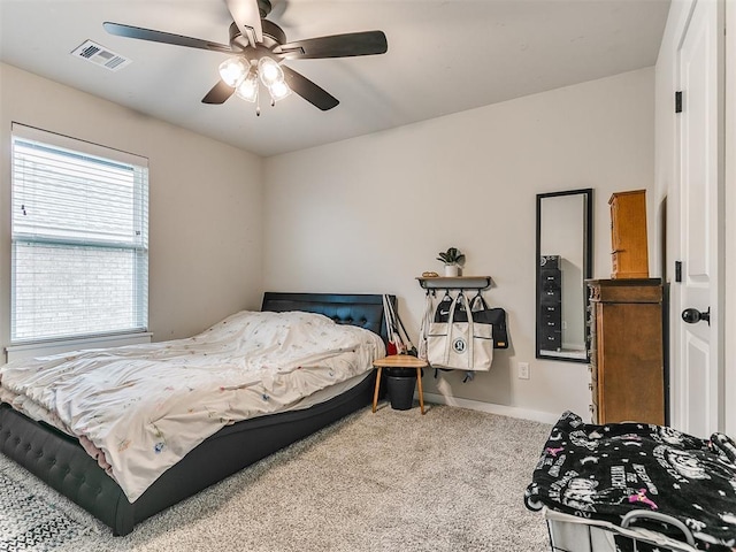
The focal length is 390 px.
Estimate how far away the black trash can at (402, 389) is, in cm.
312.8
